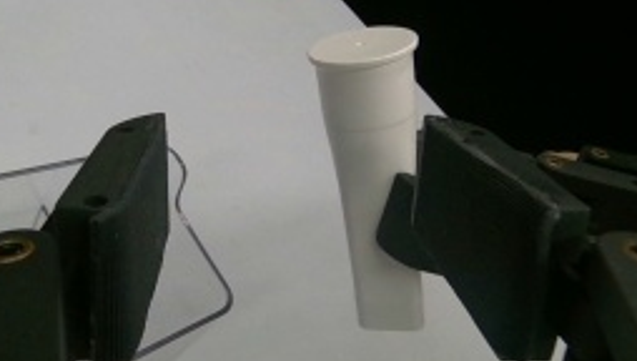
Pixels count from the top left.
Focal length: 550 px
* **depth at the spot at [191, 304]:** 7.6 inches
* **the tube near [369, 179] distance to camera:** 5.6 inches
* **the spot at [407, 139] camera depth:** 5.5 inches
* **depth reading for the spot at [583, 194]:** 6.8 inches
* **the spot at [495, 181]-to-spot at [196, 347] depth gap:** 7.1 inches
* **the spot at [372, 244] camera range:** 6.0 inches
